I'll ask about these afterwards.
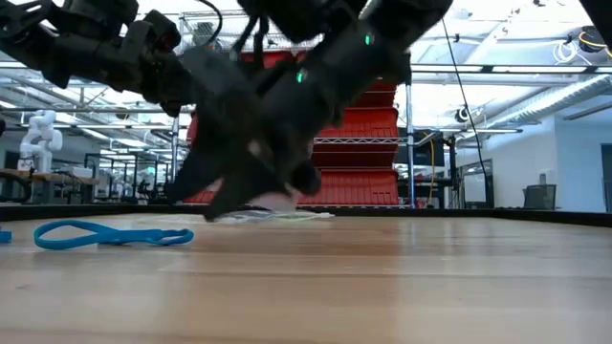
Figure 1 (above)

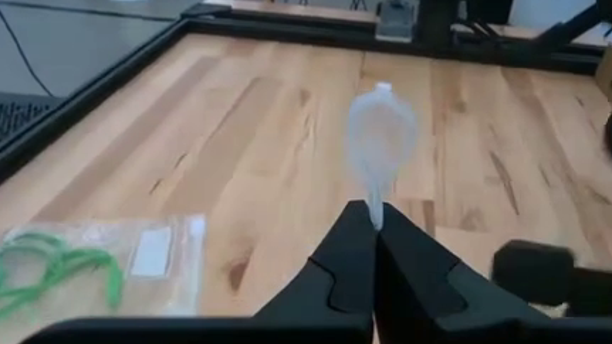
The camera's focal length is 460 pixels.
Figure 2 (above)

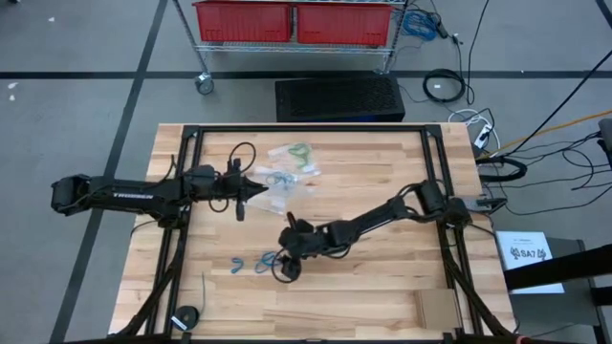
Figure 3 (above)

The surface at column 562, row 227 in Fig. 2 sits fourteen inches from the camera.
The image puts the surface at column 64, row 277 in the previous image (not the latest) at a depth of twelve inches.
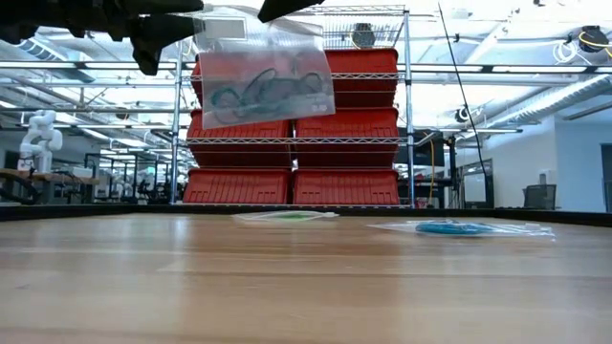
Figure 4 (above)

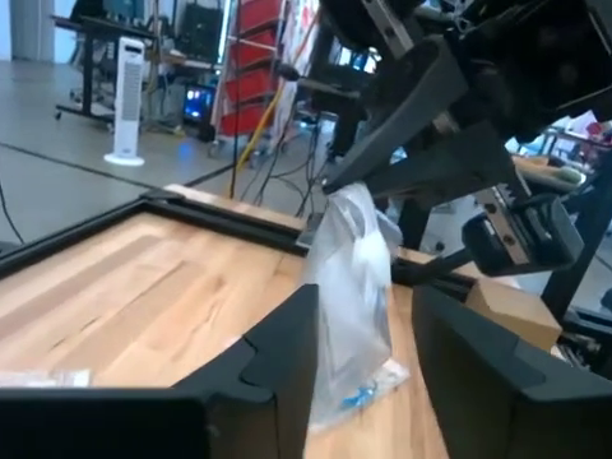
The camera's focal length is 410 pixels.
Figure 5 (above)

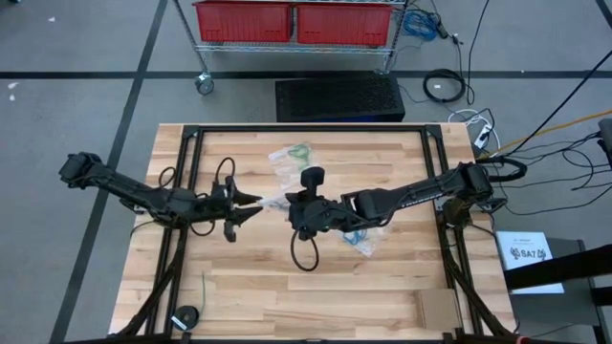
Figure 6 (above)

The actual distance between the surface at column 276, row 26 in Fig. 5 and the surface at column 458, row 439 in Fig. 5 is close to one hundred fifty-five inches.
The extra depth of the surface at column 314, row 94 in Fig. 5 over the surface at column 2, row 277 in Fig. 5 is twenty-two inches.
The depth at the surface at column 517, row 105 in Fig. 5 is seven inches.
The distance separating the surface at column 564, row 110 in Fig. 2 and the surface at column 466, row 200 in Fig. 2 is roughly nine inches.
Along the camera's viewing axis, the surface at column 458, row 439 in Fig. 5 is three inches out.
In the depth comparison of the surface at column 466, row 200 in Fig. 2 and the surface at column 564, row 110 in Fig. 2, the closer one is the surface at column 466, row 200 in Fig. 2.
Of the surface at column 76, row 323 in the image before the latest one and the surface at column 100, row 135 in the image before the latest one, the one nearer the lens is the surface at column 76, row 323 in the image before the latest one.
